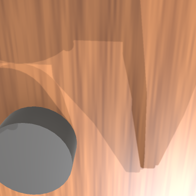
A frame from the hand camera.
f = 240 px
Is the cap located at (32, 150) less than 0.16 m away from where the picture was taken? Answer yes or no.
Yes.
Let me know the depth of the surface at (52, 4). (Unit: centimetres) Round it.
9 cm.
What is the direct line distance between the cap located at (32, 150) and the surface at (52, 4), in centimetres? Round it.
6 cm.
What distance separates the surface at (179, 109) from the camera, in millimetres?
103 mm.
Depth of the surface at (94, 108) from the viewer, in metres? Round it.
0.10 m.
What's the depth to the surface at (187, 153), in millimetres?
111 mm.
